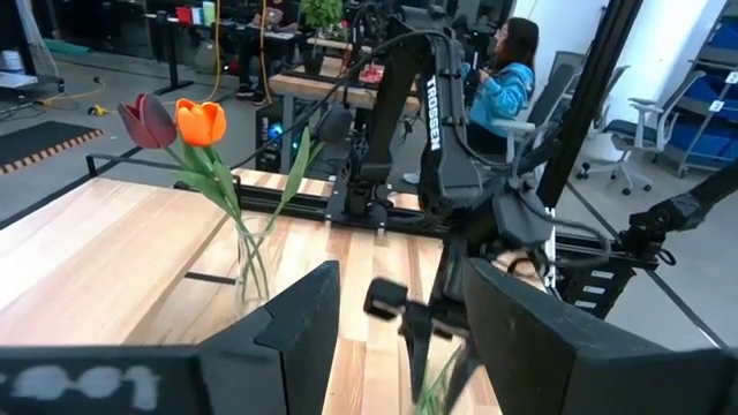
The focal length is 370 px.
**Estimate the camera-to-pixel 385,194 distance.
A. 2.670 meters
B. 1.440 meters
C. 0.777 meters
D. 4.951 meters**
C

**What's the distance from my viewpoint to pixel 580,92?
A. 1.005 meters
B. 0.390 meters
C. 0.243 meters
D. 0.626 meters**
D

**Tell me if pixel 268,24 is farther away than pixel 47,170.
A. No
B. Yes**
B

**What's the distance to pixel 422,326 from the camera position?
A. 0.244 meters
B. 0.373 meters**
B

